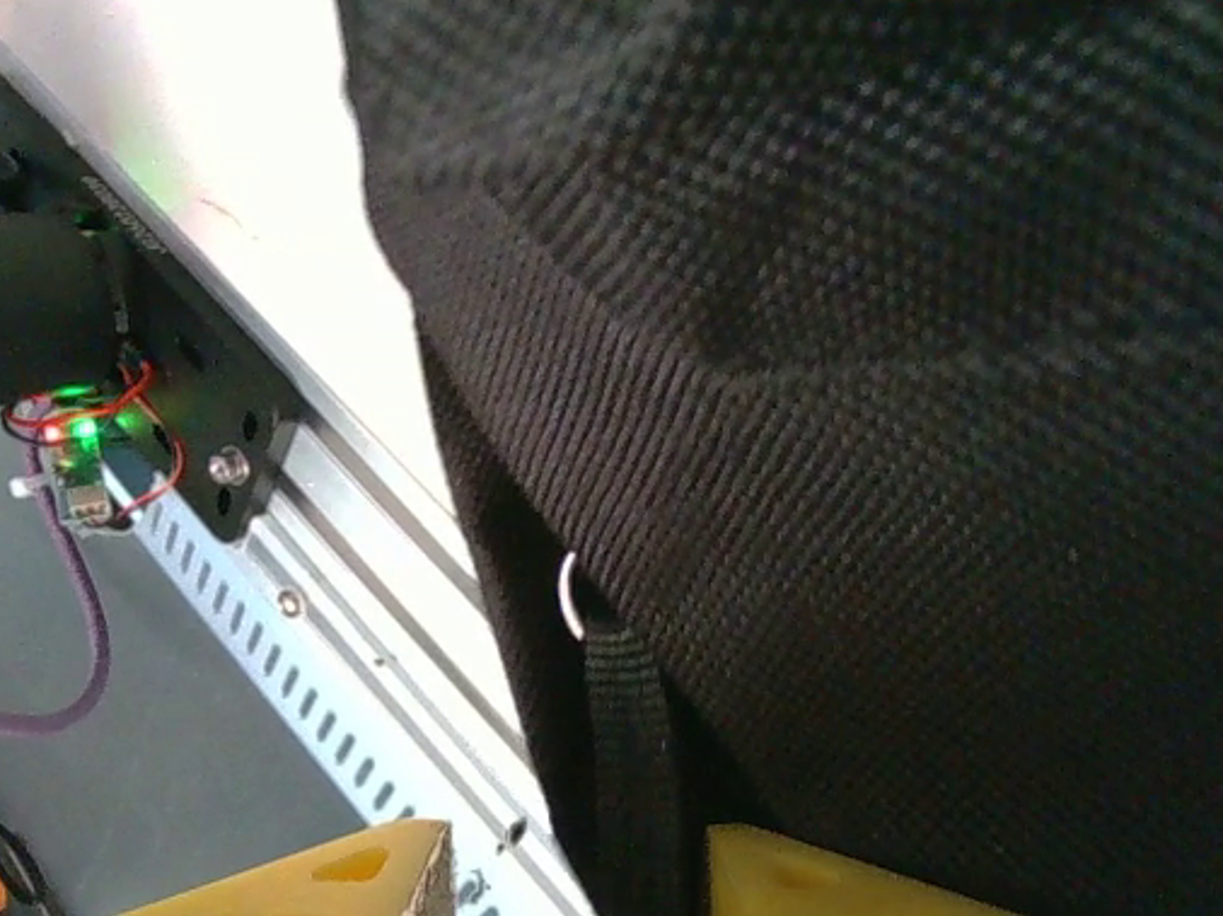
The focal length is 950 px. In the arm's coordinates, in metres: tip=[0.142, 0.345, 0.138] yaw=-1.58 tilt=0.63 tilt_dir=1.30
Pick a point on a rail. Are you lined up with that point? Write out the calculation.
Rail: at (349, 646)
Going straight down, the gripper lands at: (936, 533)
Offset right in the picture ≈ -0.184 m
Offset up in the picture ≈ -0.077 m
Picture right, in the arm's axes = (cos(yaw), sin(yaw)) = (cos(-1.58), sin(-1.58)) = (-0.009, -1.000)
Picture up, in the arm's axes = (-sin(yaw), cos(yaw)) = (1.000, -0.009)
Move = offset right · picture right + offset up · picture up = -0.184 · (-0.009, -1.000) + (-0.077) · (1.000, -0.009) = (-0.075, 0.185) m
Goal = tip + move = (0.142, 0.345) + (-0.075, 0.185) = (0.067, 0.530) m
Distance to move = √((-0.075)² + 0.185²) = 0.200 m
Lined up (within 0.02 m)? 0.200 ≥ 0.02, so no
